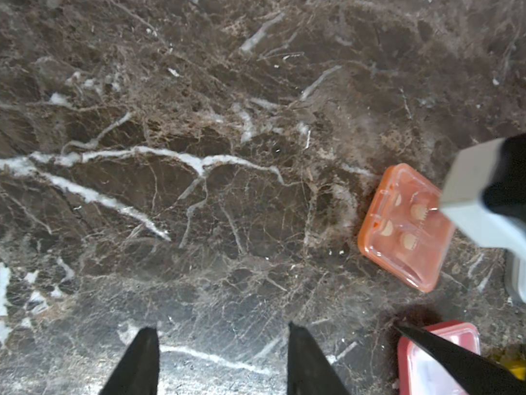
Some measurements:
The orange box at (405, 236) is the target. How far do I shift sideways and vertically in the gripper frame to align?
Right 131 mm / down 60 mm.
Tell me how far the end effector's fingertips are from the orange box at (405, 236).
Around 189 mm.
